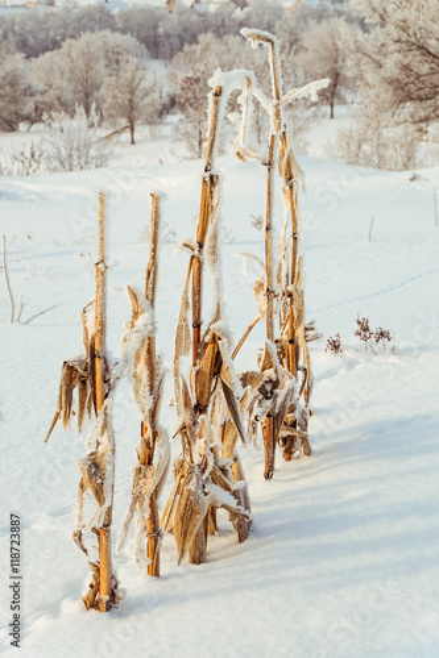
Operator: The brown stem at (99, 405): how long?
(A) 1.6 feet
(B) 0.8 feet
(C) 3.2 feet
Robot: (C) 3.2 feet
Operator: Between the brown stem at (99, 405) and the golden-brown stalk at (197, 288), what's the distance?
(A) 1.2 feet
(B) 2.1 feet
Robot: (A) 1.2 feet
Operator: How long do you think the golden-brown stalk at (197, 288) is?
(A) 4.0 feet
(B) 1.9 feet
Robot: (A) 4.0 feet
